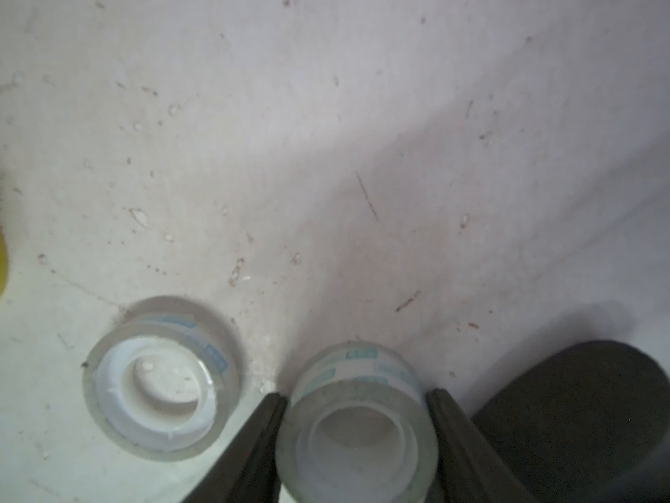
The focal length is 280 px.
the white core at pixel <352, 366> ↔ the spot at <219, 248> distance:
5.3 centimetres
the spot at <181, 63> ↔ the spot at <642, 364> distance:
14.8 centimetres
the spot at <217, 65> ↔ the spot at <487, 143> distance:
7.9 centimetres
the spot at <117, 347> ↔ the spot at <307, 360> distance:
6.0 centimetres
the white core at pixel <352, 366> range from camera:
8.2 centimetres
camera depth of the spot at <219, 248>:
9.2 centimetres
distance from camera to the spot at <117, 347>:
9.5 centimetres
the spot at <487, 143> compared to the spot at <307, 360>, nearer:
the spot at <487, 143>
